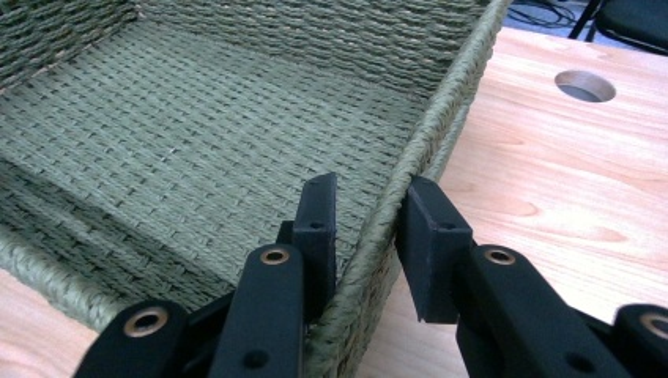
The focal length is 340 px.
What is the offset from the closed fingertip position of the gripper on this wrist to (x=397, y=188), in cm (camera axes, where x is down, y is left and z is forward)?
(-0.7, -0.8, -2.0)

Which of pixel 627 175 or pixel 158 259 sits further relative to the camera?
pixel 627 175

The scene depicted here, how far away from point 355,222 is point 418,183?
0.129 m

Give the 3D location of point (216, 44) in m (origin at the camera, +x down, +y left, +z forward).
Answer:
(-0.148, 0.120, 0.351)

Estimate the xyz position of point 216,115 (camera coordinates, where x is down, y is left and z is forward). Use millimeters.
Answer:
(-61, 98, 288)

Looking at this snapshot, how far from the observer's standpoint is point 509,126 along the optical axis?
0.278 m

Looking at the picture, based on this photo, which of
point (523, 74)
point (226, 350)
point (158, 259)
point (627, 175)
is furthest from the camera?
point (523, 74)

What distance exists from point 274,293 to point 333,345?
0.018m

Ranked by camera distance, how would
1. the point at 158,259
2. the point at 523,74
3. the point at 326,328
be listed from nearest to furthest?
the point at 326,328, the point at 158,259, the point at 523,74

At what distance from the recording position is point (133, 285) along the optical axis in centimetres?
19.2

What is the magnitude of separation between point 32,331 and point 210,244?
0.325 ft

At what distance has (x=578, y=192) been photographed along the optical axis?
23.5cm

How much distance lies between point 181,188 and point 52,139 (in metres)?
0.131

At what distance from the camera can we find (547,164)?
252 millimetres

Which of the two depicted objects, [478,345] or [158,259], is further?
[158,259]

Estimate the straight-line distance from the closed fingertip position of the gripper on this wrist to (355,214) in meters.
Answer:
0.111

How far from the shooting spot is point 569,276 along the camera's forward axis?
198 mm

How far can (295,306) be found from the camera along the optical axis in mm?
58

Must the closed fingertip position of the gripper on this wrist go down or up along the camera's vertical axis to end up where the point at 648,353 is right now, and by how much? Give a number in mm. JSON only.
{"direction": "down", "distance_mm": 19}

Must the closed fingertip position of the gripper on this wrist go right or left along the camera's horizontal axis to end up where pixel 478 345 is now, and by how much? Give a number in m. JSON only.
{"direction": "right", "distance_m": 0.019}

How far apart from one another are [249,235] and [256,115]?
115 millimetres

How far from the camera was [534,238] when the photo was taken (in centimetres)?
21.3

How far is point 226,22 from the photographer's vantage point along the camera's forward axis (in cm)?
33.4

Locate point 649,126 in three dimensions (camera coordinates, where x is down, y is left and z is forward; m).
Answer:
(-0.050, -0.256, 0.276)

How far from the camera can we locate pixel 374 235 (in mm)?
84

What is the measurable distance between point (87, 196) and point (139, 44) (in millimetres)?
197

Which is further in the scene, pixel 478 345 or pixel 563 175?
pixel 563 175
